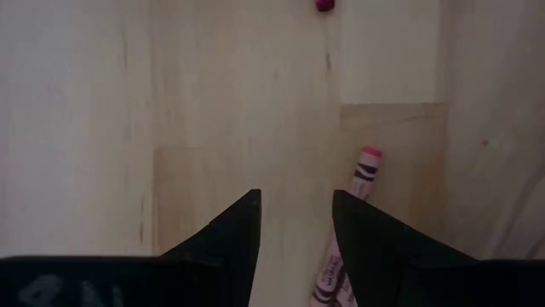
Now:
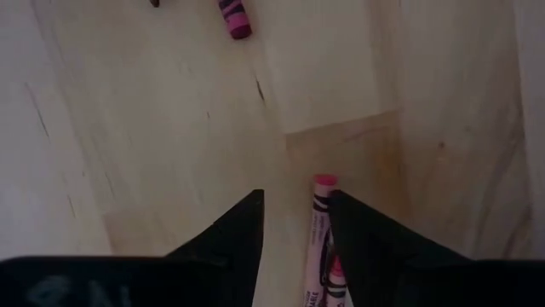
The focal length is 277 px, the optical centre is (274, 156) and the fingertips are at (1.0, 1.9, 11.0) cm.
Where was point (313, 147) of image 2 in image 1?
[365, 122]
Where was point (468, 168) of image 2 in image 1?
[506, 169]
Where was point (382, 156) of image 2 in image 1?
[427, 142]
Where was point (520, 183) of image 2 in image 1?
out of view
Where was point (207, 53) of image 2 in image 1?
[290, 19]
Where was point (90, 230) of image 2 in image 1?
[139, 161]
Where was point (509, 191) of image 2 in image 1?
[541, 199]
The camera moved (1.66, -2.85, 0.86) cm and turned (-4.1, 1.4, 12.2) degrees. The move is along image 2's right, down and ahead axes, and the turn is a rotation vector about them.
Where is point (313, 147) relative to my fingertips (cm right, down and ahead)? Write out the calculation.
In image 1: (365, 122)
Lens distortion: small
With the camera's turn undone = (365, 122) rotated by (4.1, -1.4, -12.2) degrees = (347, 84)
Shift in y = 84 - 147 = -63 px
Pixels from centre = 84 - 156 = -72 px
Depth = (focal length * move down - pixels from centre * move ahead) / shift = (277 * (-2.85) - (-72) * 0.86) / (-63) = (-789.45 - (-61.92)) / (-63) = -727.53 / (-63) = 11.5 cm
Right of the camera = (x - centre x) * depth / focal length = (313 - 274) * 11.5 / 277 = 1.6 cm
Down from the camera = (y - centre y) * depth / focal length = (147 - 156) * 11.5 / 277 = -0.4 cm
Offset = (right, down, depth) - fingertips = (1.6, -0.4, 11.5) - (1.0, 1.9, 11.0) = (0.6, -2.3, 0.5) cm
Between the fingers? no
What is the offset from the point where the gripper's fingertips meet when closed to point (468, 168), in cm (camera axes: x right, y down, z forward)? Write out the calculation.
In image 1: (506, 169)
Lens distortion: small
With the camera's turn undone = (506, 169) rotated by (4.1, -1.4, -12.2) degrees = (491, 101)
Shift in y = 101 - 168 = -67 px
Pixels from centre = 101 - 156 = -55 px
Depth = (focal length * move down - pixels from centre * move ahead) / shift = (277 * (-2.85) - (-55) * 0.86) / (-67) = (-789.45 - (-47.3)) / (-67) = -742.15 / (-67) = 11.1 cm
Right of the camera = (x - centre x) * depth / focal length = (468 - 274) * 11.1 / 277 = 7.8 cm
Down from the camera = (y - centre y) * depth / focal length = (168 - 156) * 11.1 / 277 = 0.5 cm
Offset = (right, down, depth) - fingertips = (7.8, 0.5, 11.1) - (1.0, 1.9, 11.0) = (6.8, -1.4, 0.1) cm
Between the fingers? no
